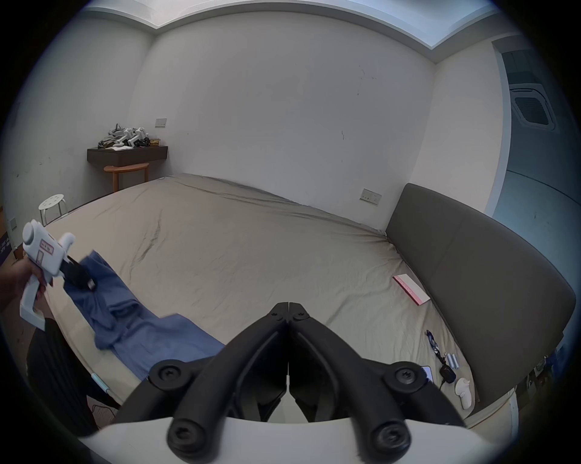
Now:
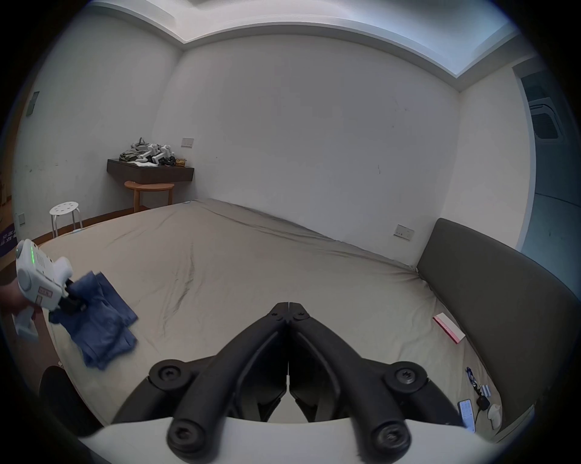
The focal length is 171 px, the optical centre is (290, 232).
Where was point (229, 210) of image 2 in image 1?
[200, 181]
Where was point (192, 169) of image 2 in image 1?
[165, 148]
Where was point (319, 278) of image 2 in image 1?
[273, 234]
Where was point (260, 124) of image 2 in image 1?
[227, 99]
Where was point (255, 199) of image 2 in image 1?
[224, 170]
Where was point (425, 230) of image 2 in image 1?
[393, 195]
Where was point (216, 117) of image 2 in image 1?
[186, 96]
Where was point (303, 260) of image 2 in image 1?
[262, 220]
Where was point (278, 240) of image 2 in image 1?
[241, 204]
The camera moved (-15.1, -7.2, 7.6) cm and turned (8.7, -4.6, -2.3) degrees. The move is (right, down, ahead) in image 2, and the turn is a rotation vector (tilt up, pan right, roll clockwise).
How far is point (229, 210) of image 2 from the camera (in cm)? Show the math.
Match in image 1: (200, 181)
Lens distortion: too large to triangulate
Depth ≈ 128.1 cm
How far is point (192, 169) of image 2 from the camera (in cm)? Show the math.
Match in image 1: (165, 148)
Lens distortion: too large to triangulate
Depth ≈ 143.4 cm
